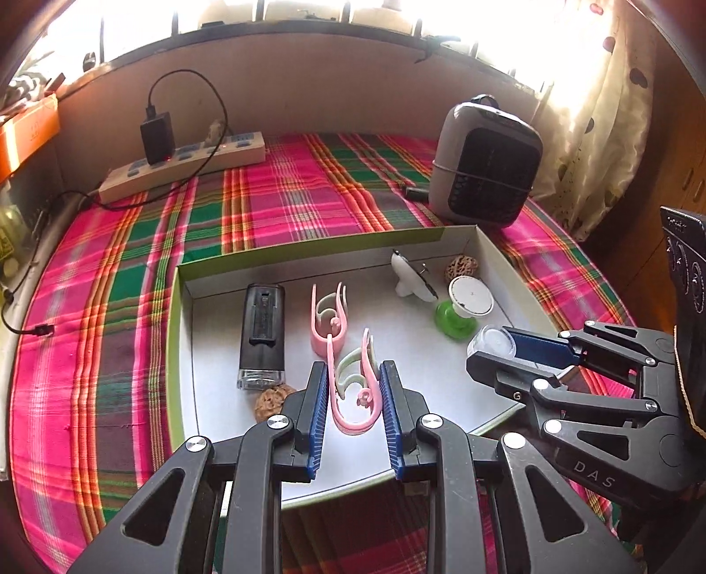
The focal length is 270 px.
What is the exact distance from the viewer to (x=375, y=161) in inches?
14.31

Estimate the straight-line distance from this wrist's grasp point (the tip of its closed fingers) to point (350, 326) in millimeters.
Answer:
52

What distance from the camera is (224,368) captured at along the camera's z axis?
0.488ft

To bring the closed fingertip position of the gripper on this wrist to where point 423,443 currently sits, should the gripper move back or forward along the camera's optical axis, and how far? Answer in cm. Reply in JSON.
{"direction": "back", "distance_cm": 5.8}

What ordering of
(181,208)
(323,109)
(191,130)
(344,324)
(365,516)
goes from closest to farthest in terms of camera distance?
(365,516)
(344,324)
(181,208)
(191,130)
(323,109)

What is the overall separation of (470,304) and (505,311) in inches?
2.67

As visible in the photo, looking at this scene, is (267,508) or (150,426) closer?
(267,508)

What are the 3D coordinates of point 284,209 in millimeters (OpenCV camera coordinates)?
(-68, -91, 255)

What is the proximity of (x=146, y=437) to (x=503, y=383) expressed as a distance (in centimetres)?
20.3

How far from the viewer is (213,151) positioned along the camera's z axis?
27.0 centimetres

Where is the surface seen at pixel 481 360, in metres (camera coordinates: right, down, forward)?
(0.070, 0.033, 0.134)

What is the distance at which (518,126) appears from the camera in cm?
19.0

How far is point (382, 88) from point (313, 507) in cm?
56.4

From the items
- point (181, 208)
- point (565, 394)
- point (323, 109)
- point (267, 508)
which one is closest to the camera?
point (267, 508)

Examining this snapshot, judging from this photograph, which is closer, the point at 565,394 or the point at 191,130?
the point at 565,394

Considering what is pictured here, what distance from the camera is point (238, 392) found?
14.1 cm

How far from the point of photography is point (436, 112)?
444 millimetres

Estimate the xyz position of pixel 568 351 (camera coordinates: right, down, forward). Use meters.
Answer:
(0.123, 0.029, 0.118)

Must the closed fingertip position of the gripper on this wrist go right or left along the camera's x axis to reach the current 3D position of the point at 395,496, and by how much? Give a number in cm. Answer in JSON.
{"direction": "right", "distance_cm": 2.3}

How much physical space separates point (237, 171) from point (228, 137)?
9.1cm

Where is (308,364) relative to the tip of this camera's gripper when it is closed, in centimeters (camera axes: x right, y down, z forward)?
(-2.7, 0.4, 2.9)

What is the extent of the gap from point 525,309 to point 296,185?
0.268 metres

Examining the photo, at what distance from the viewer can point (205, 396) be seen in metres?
0.135

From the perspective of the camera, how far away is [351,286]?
0.657 feet

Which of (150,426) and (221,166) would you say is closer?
(150,426)

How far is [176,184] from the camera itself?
0.910 ft

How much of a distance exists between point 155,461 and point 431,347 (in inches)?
7.58
